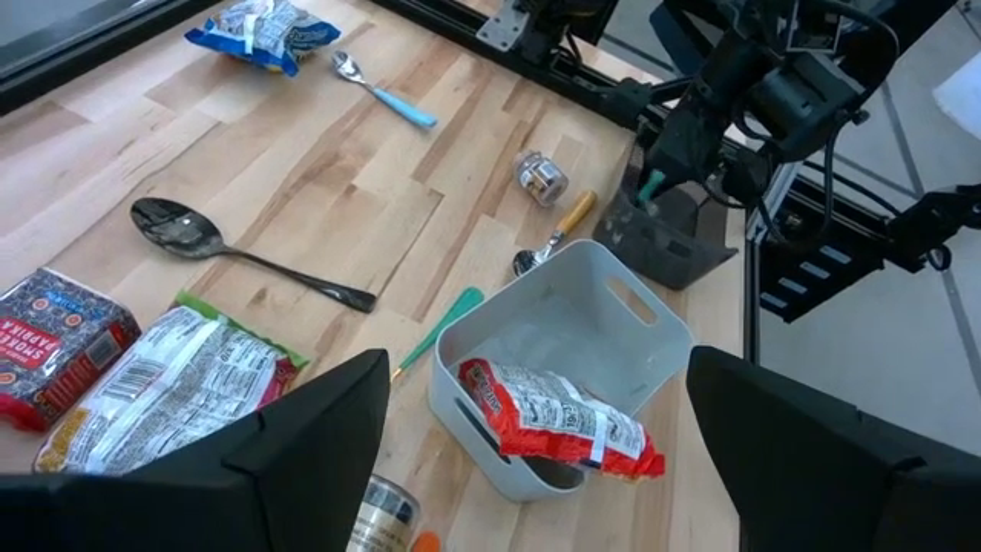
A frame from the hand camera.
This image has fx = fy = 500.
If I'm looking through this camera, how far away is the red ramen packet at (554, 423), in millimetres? About 303 millimetres.
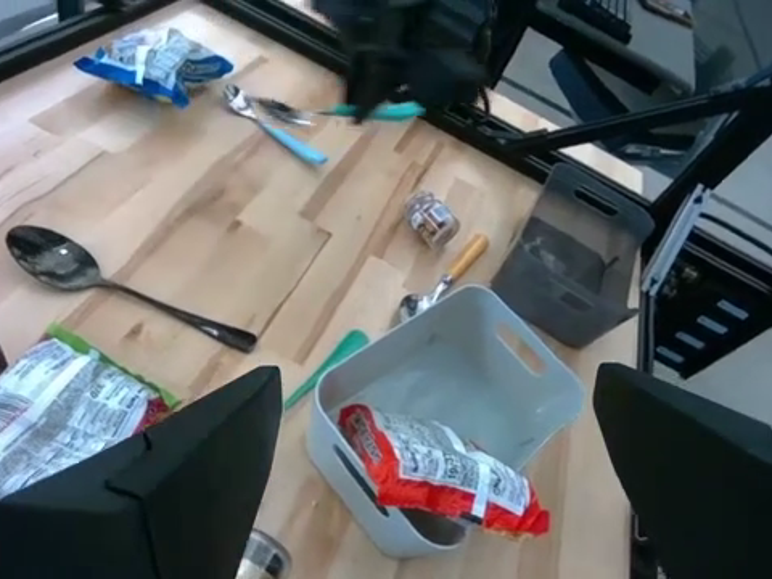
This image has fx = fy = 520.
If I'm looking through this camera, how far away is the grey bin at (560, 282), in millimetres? About 507 millimetres.
